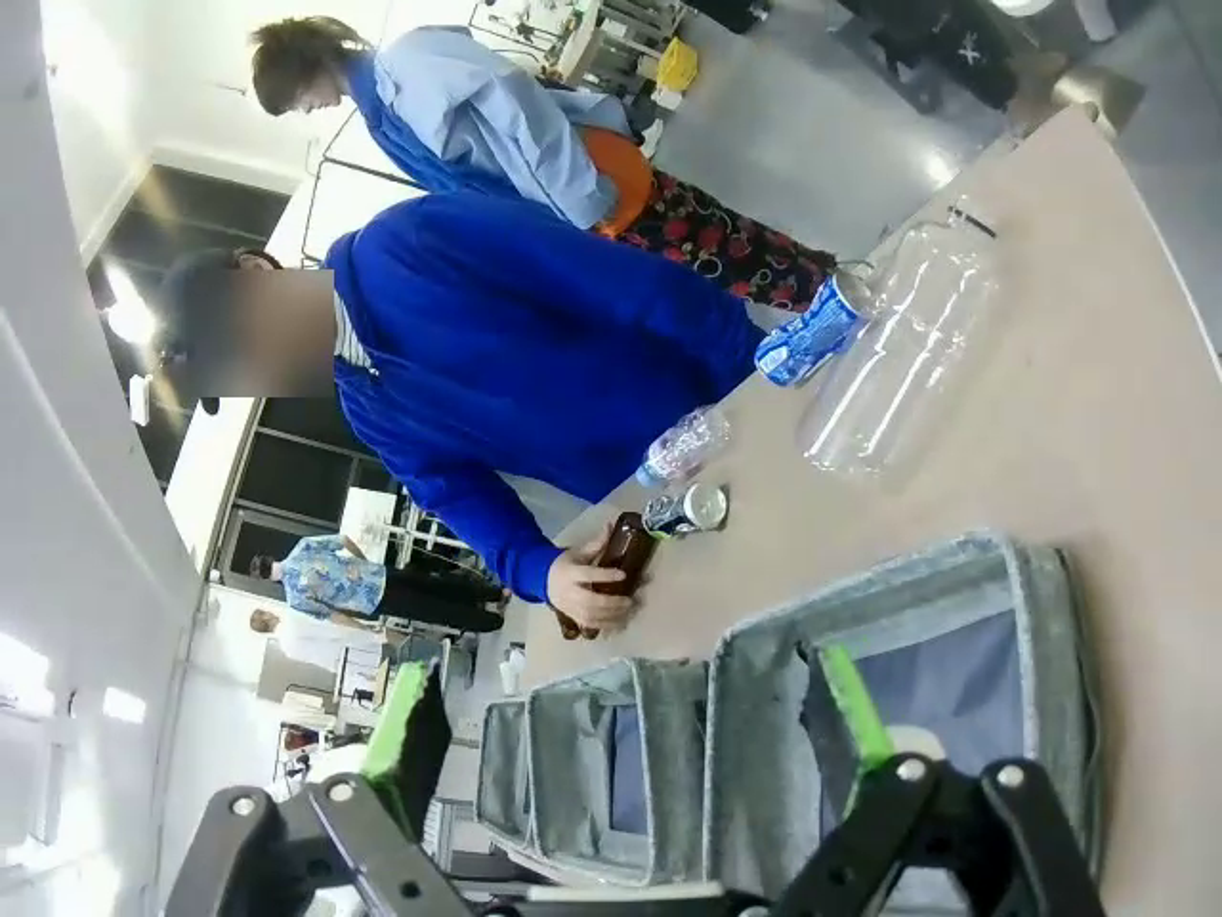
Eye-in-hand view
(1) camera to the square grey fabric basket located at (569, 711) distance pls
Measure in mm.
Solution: It's roughly 831mm from the lens.
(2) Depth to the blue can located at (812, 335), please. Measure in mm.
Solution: Roughly 593mm.
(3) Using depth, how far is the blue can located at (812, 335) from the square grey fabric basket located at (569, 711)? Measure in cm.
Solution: Straight line: 53.9cm.
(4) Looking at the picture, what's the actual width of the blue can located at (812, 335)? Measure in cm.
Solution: Maybe 4.7cm.
